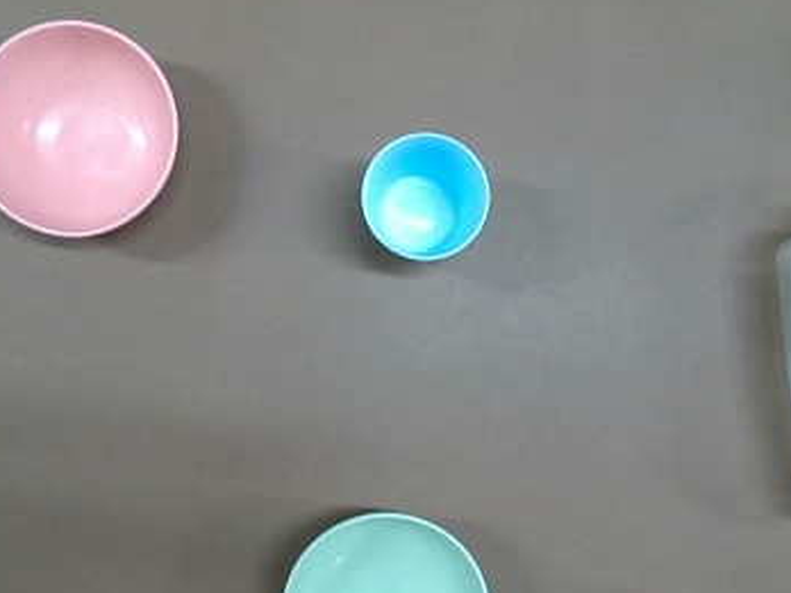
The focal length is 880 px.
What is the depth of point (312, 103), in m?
0.604
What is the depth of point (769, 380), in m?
0.616
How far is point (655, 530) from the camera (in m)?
0.620
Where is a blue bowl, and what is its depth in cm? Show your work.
Location: (426, 187)
Endpoints: (426, 132), (426, 260)
Span in pixels = 260 − 132 = 128 px
Real span ≈ 8.8 cm
Depth = focal length × real span ÷ span in pixels = 880 × 8.8 ÷ 128 = 60.5 cm
